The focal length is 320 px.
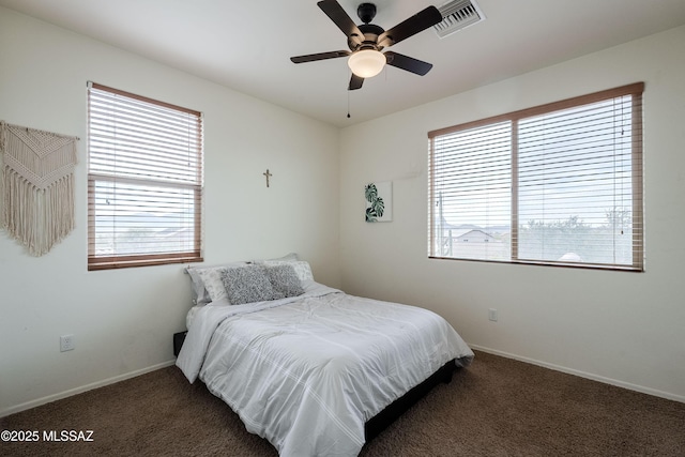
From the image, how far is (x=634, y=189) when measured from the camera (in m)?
2.50

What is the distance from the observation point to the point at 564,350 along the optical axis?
2.75 m

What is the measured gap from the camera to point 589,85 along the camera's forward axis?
264cm

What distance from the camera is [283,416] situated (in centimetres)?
168

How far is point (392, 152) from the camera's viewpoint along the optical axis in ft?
12.9

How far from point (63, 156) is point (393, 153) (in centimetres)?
315

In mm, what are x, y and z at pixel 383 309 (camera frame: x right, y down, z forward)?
(342, 676, 2629)

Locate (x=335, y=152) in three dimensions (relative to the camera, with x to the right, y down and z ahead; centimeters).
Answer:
(-10, -108, 451)

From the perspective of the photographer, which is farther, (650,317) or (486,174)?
(486,174)

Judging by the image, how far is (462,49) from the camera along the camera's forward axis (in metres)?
2.54

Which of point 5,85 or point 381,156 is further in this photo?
point 381,156

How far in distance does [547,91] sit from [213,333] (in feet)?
11.4

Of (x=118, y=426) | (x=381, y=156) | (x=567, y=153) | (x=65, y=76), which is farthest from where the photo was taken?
(x=381, y=156)

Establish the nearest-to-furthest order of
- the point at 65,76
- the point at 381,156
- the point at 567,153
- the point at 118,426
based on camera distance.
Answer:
the point at 118,426
the point at 65,76
the point at 567,153
the point at 381,156

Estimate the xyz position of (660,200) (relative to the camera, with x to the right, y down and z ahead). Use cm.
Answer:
(238, -21, 237)

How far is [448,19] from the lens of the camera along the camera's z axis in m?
2.17

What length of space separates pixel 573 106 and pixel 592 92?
154 mm

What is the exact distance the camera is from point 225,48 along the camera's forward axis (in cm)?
256

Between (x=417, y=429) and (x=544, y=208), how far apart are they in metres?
2.21

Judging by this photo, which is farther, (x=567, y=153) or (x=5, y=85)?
(x=567, y=153)

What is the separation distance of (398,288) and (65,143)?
3.41m

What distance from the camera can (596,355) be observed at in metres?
2.61

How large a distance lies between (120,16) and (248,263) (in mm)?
2224
